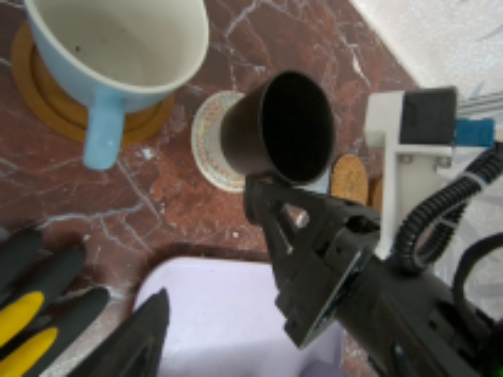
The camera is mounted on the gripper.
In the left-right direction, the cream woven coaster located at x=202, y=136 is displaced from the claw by 0.068 m to the left.
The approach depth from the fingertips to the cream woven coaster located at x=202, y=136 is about 0.184 m.
